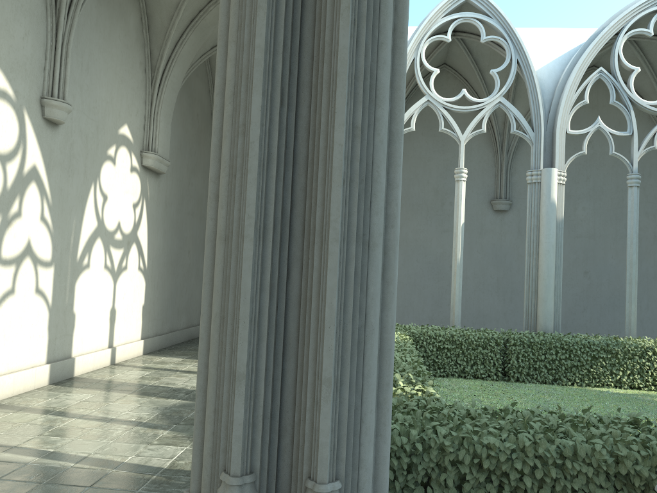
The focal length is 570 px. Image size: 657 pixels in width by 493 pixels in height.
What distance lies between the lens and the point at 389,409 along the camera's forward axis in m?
2.94

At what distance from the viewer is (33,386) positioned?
26.0 feet

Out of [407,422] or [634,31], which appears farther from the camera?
[634,31]

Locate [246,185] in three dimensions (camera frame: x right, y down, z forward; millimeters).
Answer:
(-400, -296, 2782)

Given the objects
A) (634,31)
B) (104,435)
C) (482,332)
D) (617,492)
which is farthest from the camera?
(634,31)

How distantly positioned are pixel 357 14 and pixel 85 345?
8.27 metres

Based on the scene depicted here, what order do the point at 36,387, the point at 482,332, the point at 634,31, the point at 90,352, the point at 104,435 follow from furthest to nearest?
1. the point at 634,31
2. the point at 482,332
3. the point at 90,352
4. the point at 36,387
5. the point at 104,435

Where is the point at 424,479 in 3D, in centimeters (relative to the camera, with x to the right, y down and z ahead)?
(55, 133, 326)

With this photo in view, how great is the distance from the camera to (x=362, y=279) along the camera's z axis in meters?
2.85

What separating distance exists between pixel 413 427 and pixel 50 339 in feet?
22.3

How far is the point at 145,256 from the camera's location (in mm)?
11659

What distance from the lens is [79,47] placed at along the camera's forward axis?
8.81 metres

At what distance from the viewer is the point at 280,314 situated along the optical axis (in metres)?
2.88

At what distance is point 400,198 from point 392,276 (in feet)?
1.38

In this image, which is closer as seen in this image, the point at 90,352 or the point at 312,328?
the point at 312,328

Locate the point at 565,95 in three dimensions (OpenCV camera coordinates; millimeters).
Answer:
(4655, -2967, 11172)

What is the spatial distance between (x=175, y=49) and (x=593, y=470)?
35.6ft

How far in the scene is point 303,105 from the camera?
2.96 meters

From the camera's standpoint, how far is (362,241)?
2866 millimetres

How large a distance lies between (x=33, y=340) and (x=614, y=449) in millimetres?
7467

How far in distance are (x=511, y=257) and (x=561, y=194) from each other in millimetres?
4371

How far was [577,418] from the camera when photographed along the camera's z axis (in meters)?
3.87

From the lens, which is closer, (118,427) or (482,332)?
(118,427)
